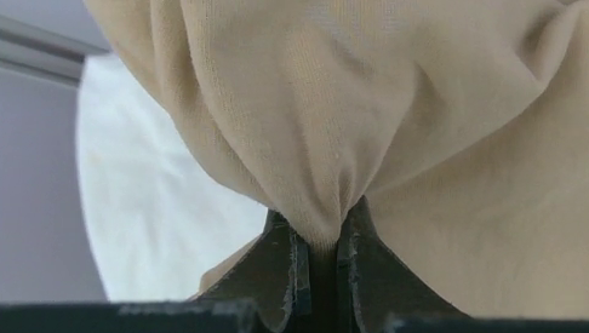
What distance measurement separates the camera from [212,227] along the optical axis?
0.30 metres

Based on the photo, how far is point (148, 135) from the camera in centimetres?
32.4

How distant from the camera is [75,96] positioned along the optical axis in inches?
19.01

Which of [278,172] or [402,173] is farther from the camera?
[402,173]

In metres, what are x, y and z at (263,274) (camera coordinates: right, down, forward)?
(-0.005, 0.018, 0.089)

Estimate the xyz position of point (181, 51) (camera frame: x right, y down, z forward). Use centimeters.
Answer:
(-2.3, -2.4, 10.7)

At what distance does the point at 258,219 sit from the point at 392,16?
0.597ft

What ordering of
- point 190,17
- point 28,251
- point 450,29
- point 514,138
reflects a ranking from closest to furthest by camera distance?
point 190,17
point 450,29
point 514,138
point 28,251

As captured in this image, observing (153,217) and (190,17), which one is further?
(153,217)

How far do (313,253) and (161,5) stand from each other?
0.189 feet

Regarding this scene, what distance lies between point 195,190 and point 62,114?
0.23 meters

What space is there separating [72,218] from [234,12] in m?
0.41

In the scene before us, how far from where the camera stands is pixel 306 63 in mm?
108

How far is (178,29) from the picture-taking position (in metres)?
0.11

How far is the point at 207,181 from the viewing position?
30.0 centimetres

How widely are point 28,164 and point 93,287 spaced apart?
0.12 m

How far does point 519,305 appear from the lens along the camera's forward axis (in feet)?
0.63

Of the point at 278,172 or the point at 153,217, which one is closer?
the point at 278,172

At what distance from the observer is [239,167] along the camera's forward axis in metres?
0.11

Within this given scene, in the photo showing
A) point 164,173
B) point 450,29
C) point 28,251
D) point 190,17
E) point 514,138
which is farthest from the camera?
point 28,251

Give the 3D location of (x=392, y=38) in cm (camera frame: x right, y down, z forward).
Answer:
(2.2, -2.9, 11.6)

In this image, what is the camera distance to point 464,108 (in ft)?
0.43

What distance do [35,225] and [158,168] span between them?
0.595 ft
